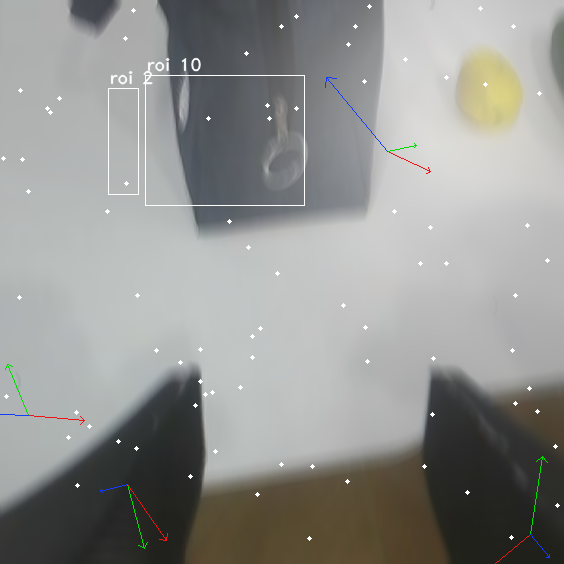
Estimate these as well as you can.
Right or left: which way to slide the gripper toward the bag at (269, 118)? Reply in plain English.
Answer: The bag at (269, 118) lies to the gripper's left.
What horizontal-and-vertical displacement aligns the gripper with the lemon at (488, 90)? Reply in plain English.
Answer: The end effector points straight at the lemon at (488, 90) after shifting 0.144 m right and 0.035 m up.
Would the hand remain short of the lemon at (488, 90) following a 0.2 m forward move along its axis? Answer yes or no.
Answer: yes
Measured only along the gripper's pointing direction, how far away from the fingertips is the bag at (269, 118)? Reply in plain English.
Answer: Only counting the approach direction, the bag at (269, 118) is forward of the fingertip plane by 0.267 m.
